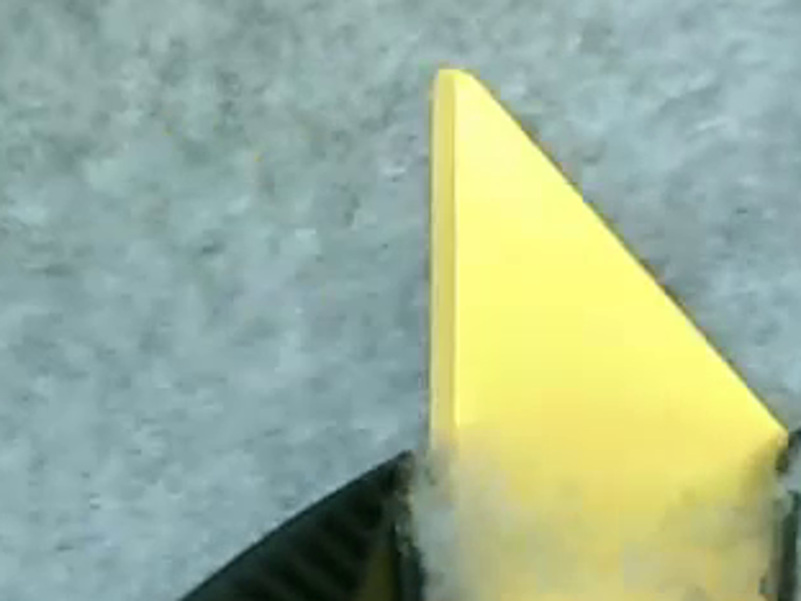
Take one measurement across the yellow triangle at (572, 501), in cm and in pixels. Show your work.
Real size ≈ 3.3 cm
Edge pixels: (430, 496), (766, 508)
Size in the image = √((766 − 430)² + (508 − 496)²) = 336 px
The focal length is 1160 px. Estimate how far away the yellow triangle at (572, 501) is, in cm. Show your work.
Distance from the camera = focal length × real size / size in the image = 1160 × 3.3 / 336 = 11.4 cm
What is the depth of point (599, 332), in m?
0.109
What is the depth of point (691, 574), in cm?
11.6
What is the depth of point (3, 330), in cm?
12.0
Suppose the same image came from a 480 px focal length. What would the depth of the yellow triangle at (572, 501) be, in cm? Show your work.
Distance from the camera = focal length × real size / size in the image = 480 × 3.3 / 336 = 4.7 cm
